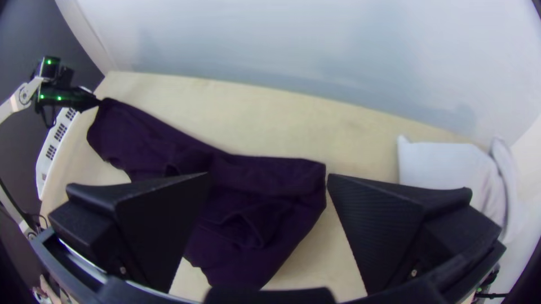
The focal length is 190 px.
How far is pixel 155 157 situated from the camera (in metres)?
0.249

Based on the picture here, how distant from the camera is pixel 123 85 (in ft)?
1.549

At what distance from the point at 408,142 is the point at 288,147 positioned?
0.567 feet

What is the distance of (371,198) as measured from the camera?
0.218 ft

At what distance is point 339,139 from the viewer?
0.873 feet

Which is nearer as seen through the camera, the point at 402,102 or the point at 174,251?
the point at 174,251

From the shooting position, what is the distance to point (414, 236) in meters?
0.040

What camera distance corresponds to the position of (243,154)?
0.278 m

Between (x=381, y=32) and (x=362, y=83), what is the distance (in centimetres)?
13.6

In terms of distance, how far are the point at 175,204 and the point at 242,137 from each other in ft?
0.743

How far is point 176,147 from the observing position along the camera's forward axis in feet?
0.832

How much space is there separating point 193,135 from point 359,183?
0.292 meters

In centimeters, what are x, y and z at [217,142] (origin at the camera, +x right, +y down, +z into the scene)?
(-8.5, 2.1, 29.7)

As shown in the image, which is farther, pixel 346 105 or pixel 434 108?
pixel 434 108

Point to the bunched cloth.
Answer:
[270,197]

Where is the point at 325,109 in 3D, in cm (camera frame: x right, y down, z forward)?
(8.6, -3.1, 29.8)

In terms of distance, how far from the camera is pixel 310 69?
423 millimetres

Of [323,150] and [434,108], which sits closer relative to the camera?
[323,150]
